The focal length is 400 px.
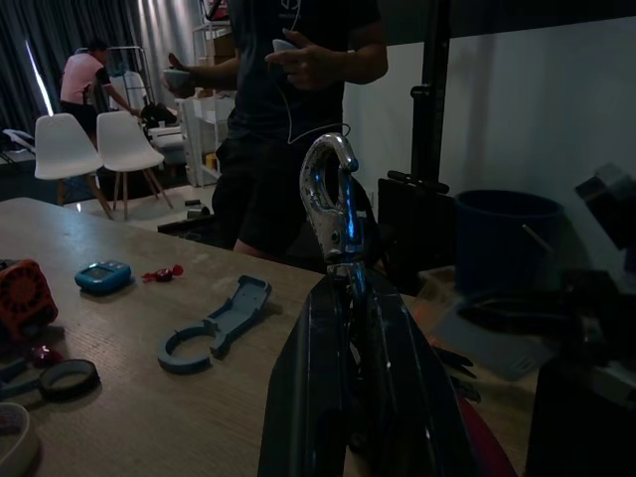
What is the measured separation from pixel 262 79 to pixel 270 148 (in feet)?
0.54

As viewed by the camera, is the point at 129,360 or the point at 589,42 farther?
the point at 589,42

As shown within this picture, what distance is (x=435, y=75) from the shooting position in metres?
0.98

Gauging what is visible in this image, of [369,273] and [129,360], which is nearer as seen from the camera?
[369,273]

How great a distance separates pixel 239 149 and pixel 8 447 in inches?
30.18

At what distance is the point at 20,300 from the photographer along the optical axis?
37.8 cm

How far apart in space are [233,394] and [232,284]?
0.17 meters

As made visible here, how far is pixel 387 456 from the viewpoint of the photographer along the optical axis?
0.07 meters

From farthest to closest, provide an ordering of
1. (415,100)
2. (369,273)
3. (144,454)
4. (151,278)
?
(415,100) → (151,278) → (144,454) → (369,273)

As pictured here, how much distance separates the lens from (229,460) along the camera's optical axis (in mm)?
269

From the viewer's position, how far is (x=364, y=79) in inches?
33.56

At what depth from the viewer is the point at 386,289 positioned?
0.09 m

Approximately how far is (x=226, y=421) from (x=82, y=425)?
0.11m

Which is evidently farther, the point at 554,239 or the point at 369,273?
the point at 554,239

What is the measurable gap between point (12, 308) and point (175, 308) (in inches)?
5.89

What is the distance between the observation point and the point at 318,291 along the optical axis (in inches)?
3.65

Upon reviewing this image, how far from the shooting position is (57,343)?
0.39 m

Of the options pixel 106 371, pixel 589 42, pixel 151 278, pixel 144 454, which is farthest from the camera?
pixel 589 42

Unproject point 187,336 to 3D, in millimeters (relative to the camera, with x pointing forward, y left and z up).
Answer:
(390, 132, -95)

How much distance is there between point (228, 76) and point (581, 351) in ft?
3.11

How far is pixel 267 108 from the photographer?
36.57 inches

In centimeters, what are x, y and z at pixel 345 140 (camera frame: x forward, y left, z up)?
(10.3, -0.7, 2.6)

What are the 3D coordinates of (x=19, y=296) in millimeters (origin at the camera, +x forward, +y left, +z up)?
(378, 293, -54)
